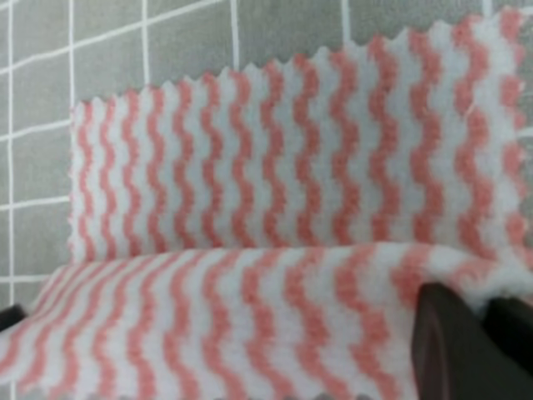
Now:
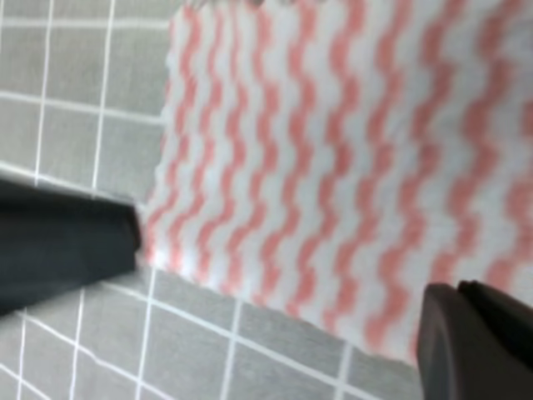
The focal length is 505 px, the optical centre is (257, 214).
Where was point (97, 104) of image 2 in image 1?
[7, 201]
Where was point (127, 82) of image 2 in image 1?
[32, 175]
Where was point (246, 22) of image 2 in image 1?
[121, 102]
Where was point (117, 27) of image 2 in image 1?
[17, 134]
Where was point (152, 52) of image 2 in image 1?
[50, 145]
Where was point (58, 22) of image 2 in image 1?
out of view
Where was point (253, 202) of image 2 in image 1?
[149, 233]
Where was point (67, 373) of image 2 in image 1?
out of view
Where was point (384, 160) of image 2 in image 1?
[239, 169]
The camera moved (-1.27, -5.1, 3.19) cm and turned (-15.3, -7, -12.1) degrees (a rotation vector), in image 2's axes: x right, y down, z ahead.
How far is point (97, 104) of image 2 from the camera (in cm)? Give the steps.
Same point in image 1: (7, 201)
Lens distortion: small
Without the rotation = (7, 201) rotated by (15.3, 7, 12.1) degrees = (91, 20)
Parallax in y = 20 − 104 = -84 px
Pixels from centre = 20 − 214 = -194 px
Depth = (focal length × move down − pixels from centre × move ahead) ÷ parallax = (505 × (-5.1) − (-194) × 3.19) ÷ (-84) = (-2575.5 − (-618.86)) ÷ (-84) = -1956.64 ÷ (-84) = 23.3 cm
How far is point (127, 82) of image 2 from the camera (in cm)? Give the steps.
Same point in image 1: (32, 175)
Lens distortion: small
Without the rotation = (32, 175) rotated by (15.3, 7, 12.1) degrees = (117, -3)
Parallax in y = -3 − 82 = -85 px
Pixels from centre = -3 − 214 = -217 px
Depth = (focal length × move down − pixels from centre × move ahead) ÷ parallax = (505 × (-5.1) − (-217) × 3.19) ÷ (-85) = (-2575.5 − (-692.23)) ÷ (-85) = -1883.27 ÷ (-85) = 22.2 cm
